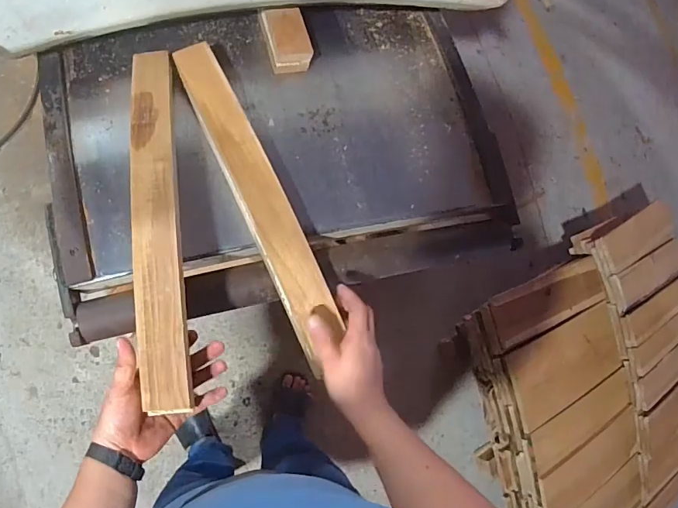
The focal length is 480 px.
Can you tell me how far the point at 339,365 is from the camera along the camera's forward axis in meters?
0.53

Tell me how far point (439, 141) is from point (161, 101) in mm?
429

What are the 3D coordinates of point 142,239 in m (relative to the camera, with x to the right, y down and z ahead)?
(-0.212, -0.020, 0.490)

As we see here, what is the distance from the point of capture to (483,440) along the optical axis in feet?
5.31

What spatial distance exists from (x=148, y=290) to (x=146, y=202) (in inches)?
4.09

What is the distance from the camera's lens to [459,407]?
1.63 meters

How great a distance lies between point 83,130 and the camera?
585 mm

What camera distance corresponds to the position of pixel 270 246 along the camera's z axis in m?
0.59

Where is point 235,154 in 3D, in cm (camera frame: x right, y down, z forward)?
(-12.8, -12.9, 59.4)

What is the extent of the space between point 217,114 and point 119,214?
0.604ft

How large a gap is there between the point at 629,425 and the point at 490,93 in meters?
1.35

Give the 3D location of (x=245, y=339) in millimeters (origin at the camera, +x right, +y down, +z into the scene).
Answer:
(-279, 254, 1392)

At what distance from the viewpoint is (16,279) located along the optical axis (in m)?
1.21

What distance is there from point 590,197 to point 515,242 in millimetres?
1516

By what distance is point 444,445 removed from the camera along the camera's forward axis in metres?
1.56

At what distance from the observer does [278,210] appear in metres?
0.60

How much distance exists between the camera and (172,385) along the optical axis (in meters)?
0.45
